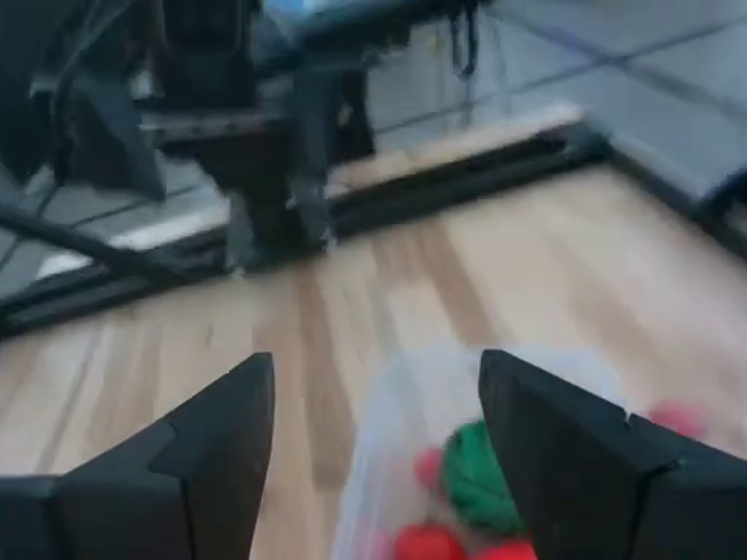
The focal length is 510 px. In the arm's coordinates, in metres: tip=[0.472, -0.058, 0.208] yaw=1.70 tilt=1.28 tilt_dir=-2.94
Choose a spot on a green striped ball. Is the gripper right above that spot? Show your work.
Green striped ball: pixel (475, 469)
Where the gripper would land: below the picture
Offset right in the picture ≈ 0.029 m
Offset up in the picture ≈ 0.073 m
Picture right, in the arm's axes = (cos(yaw), sin(yaw)) = (cos(1.70), sin(1.70)) = (-0.129, 0.992)
Picture up, in the arm's axes = (-sin(yaw), cos(yaw)) = (-0.992, -0.129)
Move = offset right × picture right + offset up × picture up = 0.029 × (-0.129, 0.992) + 0.073 × (-0.992, -0.129) = (-0.076, 0.019) m
New position = tip + move = (0.472, -0.058) + (-0.076, 0.019) = (0.396, -0.039) m
Distance to move = √((-0.076)² + 0.019²) = 0.078 m
Lined up (within 0.02 m)? 0.078 ≥ 0.02, so no
